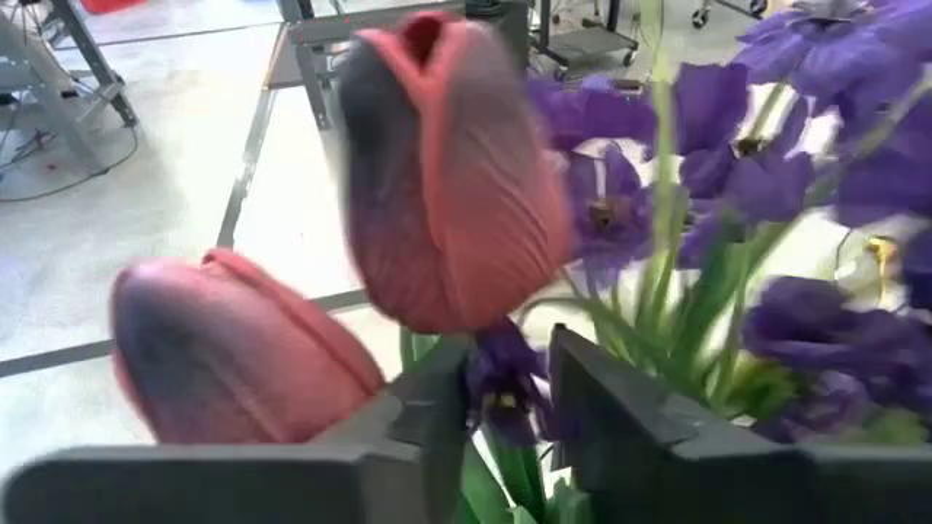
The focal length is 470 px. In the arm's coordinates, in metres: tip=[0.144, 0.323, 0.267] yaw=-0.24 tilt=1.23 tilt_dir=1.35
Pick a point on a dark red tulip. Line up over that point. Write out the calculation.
Dark red tulip: pixel (431, 95)
Where the gripper would land: (513, 348)
Gap right in the picture: about -0.014 m
Gap up in the picture: about 0.010 m
Picture right, in the arm's axes = (cos(yaw), sin(yaw)) = (cos(-0.24), sin(-0.24)) = (0.971, -0.238)
Picture up, in the arm's axes = (-sin(yaw), cos(yaw)) = (0.238, 0.971)
Move = gap right * picture right + gap up * picture up = -0.014 * (0.971, -0.238) + 0.010 * (0.238, 0.971) = (-0.011, 0.013) m
Target = tip + move = (0.144, 0.323) + (-0.011, 0.013) = (0.133, 0.336) m
Length of the move = sqrt((-0.011)^2 + 0.013^2) = 0.017 m
Lined up before moving (within 0.02 m)? 0.017 < 0.02, so yes
